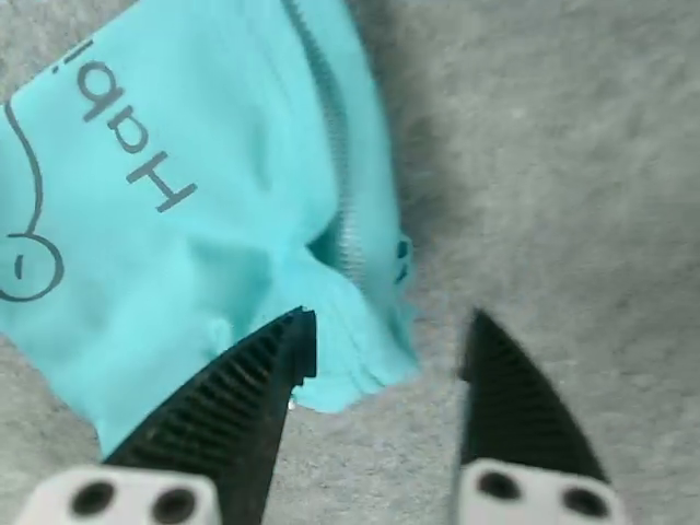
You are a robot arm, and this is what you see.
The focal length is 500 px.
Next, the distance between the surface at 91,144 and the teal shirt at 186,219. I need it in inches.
~1.6in
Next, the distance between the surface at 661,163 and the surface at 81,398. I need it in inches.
~9.7in
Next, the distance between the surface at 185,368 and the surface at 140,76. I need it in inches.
~4.5in
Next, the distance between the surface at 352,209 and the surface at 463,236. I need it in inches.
~1.8in
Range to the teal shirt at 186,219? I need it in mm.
~184mm
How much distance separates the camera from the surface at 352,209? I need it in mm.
~167mm
